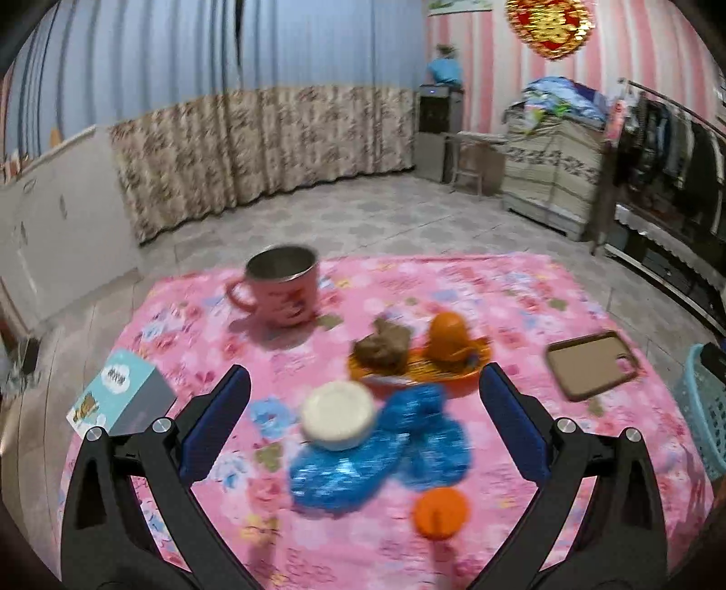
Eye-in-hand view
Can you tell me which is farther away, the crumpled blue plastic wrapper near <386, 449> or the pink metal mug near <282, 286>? pink metal mug
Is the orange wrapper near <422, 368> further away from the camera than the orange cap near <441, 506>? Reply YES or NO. YES
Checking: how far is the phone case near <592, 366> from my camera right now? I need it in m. 0.231
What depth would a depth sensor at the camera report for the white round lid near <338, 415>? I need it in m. 0.193
